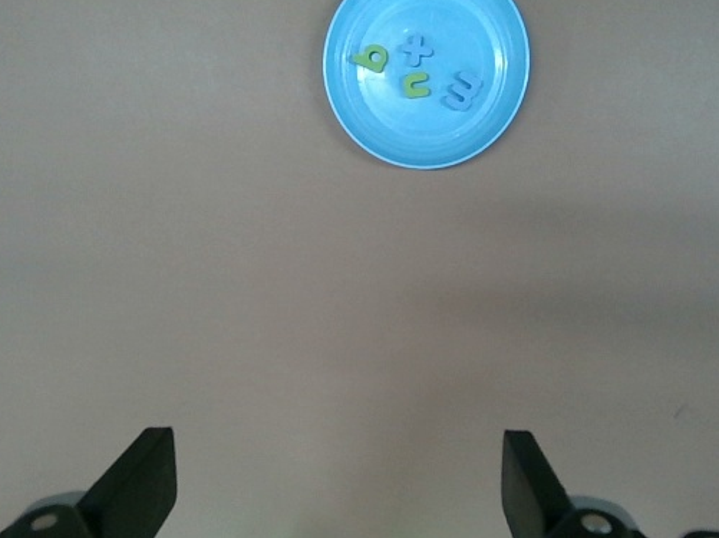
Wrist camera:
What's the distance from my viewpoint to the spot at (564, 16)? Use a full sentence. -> The distance from the camera to the spot at (564, 16) is 53.3 centimeters.
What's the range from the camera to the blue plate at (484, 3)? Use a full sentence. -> Measured from the camera, the blue plate at (484, 3) is 52.1 centimeters away.
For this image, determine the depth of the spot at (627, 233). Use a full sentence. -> Judging by eye, the spot at (627, 233) is 58.1 centimeters from the camera.
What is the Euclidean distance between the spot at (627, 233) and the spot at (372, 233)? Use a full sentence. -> The real-world distance between the spot at (627, 233) and the spot at (372, 233) is approximately 27.1 centimeters.
